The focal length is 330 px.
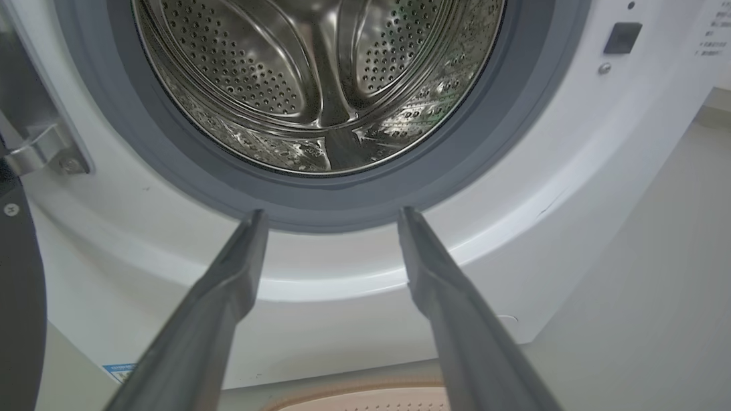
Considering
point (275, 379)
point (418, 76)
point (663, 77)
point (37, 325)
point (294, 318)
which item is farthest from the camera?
point (418, 76)

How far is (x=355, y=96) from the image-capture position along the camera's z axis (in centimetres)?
64.8

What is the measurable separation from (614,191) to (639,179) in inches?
1.00

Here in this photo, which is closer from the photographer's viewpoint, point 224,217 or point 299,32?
point 224,217

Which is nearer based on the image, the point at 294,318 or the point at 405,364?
the point at 294,318

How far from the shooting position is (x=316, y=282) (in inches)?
14.13

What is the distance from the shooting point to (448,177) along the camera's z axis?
30.5 cm

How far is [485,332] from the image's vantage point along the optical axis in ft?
0.21

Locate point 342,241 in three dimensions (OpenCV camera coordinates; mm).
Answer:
(-24, 37, 335)

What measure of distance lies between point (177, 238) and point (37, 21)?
0.18m

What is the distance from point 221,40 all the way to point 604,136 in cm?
55.5

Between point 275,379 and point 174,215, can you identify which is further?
point 275,379

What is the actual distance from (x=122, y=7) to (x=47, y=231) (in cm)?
18.0

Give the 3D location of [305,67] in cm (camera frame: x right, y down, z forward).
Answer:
(-11.0, -25.0, 58.7)

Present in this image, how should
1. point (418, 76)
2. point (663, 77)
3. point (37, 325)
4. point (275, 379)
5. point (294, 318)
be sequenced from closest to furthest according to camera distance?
1. point (37, 325)
2. point (663, 77)
3. point (294, 318)
4. point (275, 379)
5. point (418, 76)

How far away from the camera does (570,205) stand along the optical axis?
330 millimetres

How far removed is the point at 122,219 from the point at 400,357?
1.323 feet

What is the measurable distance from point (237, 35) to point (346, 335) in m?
0.50

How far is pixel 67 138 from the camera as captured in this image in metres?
0.21

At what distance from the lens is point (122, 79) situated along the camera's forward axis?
0.644 ft

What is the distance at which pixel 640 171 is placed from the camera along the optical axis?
320 millimetres

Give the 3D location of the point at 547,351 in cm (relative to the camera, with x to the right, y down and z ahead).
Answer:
(29.9, 24.0, 56.4)

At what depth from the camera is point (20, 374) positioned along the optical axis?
184mm
